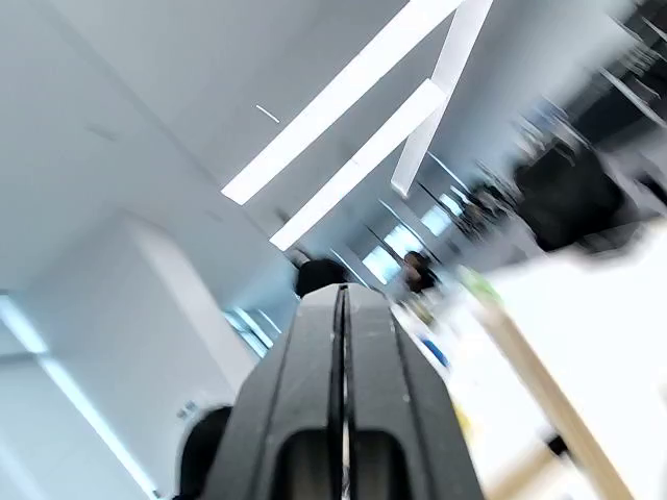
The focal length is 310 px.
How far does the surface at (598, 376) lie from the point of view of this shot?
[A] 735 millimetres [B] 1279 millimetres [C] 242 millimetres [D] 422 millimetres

[D]

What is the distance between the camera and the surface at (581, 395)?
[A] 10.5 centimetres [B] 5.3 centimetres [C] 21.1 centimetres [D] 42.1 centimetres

[D]

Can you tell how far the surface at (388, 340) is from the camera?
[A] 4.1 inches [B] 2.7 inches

[B]

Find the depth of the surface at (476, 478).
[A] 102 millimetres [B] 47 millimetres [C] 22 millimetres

[B]

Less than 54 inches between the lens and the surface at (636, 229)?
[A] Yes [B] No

[A]

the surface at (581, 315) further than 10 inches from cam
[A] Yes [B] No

[A]

